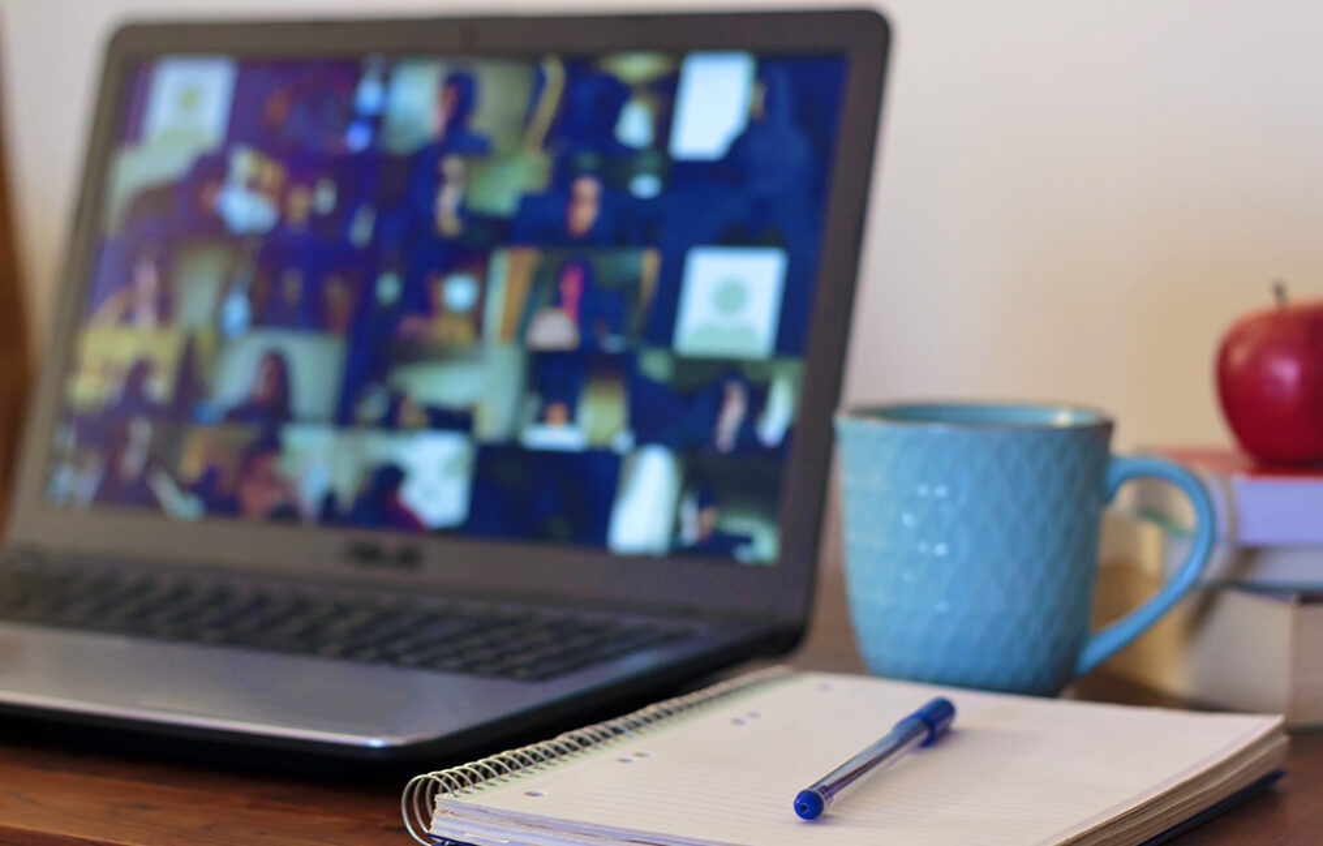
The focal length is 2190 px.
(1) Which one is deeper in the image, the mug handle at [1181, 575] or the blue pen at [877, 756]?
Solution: the mug handle
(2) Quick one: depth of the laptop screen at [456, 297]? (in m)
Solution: 0.934m
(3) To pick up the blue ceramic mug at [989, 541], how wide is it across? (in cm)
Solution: 12.8cm
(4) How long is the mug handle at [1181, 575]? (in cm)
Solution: 8.1cm
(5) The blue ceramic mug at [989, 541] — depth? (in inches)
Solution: 30.5in
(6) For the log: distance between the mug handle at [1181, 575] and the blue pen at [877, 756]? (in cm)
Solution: 18.1cm
